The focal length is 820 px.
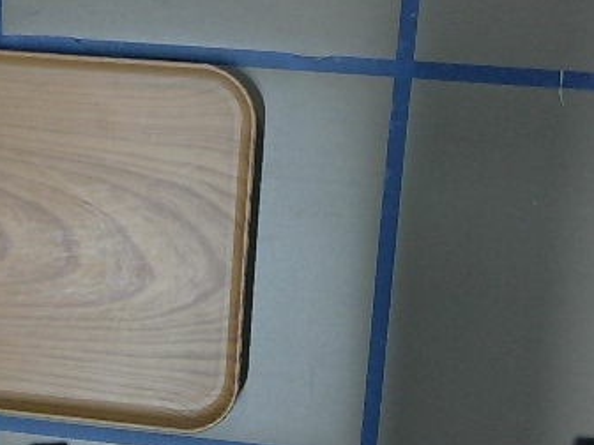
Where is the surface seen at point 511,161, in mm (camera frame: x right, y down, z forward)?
(122, -35, 473)

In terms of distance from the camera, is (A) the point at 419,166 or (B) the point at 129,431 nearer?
(A) the point at 419,166

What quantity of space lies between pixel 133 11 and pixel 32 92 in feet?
0.257

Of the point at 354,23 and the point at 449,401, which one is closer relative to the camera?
the point at 354,23

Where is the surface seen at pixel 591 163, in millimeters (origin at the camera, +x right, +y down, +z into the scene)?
(166, -34, 471)

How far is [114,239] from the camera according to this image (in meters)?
0.493

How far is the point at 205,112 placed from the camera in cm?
47.5

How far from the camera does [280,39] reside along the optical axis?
46.5 cm

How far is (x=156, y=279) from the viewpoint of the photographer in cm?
49.7

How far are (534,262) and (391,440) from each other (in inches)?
5.45

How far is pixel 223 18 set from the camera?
1.525 ft

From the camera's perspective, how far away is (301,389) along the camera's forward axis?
50.8 centimetres

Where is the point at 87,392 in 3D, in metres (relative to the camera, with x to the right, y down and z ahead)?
(-0.131, 0.106, 0.515)

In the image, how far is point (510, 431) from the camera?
1.660ft

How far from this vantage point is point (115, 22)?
0.468m

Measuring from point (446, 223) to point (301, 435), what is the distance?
15.8cm

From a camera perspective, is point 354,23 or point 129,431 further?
point 129,431

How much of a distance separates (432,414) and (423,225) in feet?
0.381

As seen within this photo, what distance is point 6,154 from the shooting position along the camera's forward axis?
48.6 centimetres

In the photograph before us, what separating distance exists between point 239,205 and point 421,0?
0.518ft
